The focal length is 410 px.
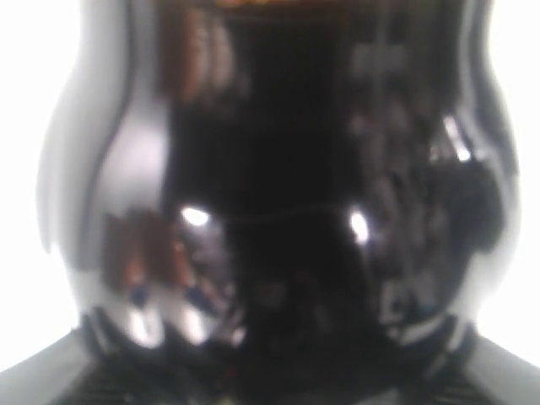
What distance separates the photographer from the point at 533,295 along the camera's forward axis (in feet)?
0.983

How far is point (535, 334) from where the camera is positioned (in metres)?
0.273
